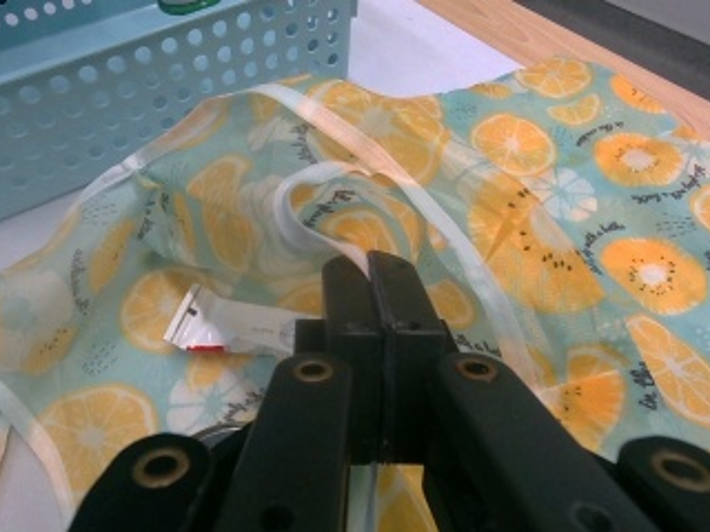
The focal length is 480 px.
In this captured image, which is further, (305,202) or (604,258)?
(604,258)

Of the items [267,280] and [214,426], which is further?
[214,426]

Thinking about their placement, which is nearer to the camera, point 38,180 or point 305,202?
point 305,202

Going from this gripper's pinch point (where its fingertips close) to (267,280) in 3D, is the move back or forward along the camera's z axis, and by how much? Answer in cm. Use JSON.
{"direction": "forward", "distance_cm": 6.8}

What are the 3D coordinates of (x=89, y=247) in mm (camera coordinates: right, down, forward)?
(-121, -9, 212)

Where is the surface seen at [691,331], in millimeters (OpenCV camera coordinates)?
(154, 30, 232)

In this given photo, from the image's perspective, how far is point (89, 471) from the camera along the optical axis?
0.189 m

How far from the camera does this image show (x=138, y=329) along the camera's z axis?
228mm

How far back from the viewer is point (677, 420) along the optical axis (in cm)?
20.8

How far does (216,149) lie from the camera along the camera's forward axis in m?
0.179

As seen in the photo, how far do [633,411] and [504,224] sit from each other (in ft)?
0.334

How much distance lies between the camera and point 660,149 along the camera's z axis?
0.966 ft

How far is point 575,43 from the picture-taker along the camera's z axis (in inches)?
16.12

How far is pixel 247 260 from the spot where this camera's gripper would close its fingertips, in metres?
0.080

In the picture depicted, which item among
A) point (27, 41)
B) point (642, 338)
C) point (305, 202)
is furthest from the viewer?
point (27, 41)

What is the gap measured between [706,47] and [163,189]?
1687 millimetres

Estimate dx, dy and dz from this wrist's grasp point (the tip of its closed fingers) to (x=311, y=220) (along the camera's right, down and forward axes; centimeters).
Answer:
(-1.5, -2.1, 3.9)

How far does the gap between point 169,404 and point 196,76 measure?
18.3 cm

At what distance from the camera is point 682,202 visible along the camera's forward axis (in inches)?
10.66

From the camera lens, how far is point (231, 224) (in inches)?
6.90

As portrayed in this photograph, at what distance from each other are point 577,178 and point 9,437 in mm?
317

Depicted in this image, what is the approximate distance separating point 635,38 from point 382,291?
1797 mm

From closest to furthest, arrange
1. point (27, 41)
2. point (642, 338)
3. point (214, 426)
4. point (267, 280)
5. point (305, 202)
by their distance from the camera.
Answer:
point (305, 202) < point (267, 280) < point (214, 426) < point (642, 338) < point (27, 41)

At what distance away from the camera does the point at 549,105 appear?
0.319 meters

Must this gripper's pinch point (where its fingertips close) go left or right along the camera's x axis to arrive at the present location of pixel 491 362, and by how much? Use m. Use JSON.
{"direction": "right", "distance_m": 0.020}

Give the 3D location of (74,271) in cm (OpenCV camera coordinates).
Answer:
(-12.9, 0.3, 21.1)

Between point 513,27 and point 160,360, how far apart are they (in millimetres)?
394
